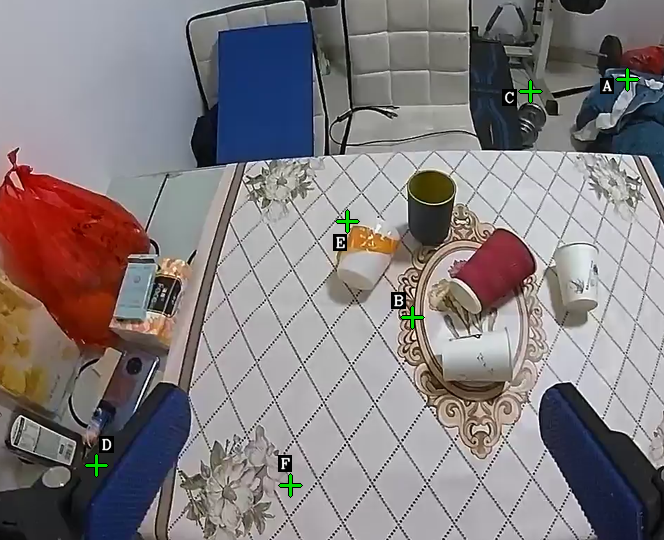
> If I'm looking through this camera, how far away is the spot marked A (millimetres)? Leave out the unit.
1438
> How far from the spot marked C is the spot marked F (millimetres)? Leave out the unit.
2314
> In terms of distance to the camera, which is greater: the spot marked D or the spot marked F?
spot marked F
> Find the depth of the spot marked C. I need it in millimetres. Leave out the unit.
2055
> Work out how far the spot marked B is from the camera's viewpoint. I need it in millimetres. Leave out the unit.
612
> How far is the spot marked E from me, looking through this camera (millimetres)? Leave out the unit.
726
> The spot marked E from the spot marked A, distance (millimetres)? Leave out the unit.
1651
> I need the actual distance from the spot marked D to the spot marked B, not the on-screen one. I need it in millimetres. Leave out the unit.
561
